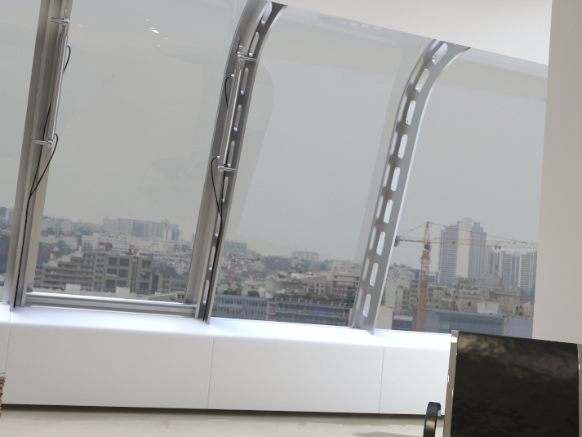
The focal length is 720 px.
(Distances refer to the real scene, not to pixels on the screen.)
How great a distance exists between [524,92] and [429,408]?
14.1 ft

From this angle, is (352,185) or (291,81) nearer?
(291,81)

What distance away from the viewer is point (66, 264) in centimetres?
574

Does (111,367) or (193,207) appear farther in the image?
(193,207)

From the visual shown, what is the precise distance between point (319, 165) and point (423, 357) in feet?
6.34

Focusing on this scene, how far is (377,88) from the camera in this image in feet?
20.6

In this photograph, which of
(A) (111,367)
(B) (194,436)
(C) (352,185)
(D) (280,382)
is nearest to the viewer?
(B) (194,436)

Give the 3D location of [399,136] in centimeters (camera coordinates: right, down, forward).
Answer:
(96, -73, 645)

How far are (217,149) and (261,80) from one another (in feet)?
2.22

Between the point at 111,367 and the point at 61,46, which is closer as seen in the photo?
the point at 61,46

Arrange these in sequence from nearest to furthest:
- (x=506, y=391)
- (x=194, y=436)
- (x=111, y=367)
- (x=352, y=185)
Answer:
1. (x=506, y=391)
2. (x=194, y=436)
3. (x=111, y=367)
4. (x=352, y=185)

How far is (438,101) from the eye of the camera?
6509 millimetres

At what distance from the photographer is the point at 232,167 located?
19.0 feet

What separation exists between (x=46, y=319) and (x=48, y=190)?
1.00m

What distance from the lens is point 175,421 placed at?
17.6 feet

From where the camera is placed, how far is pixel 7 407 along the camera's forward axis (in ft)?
17.3

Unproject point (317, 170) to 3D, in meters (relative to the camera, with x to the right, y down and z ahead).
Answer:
(0.23, -0.42, 6.29)

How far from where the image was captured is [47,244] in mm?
5656

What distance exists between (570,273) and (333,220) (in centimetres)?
276

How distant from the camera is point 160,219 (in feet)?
19.4

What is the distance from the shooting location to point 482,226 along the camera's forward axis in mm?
7025

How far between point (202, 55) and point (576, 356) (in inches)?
141

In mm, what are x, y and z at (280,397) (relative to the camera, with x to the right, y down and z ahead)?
(-88, 1463, 5943)
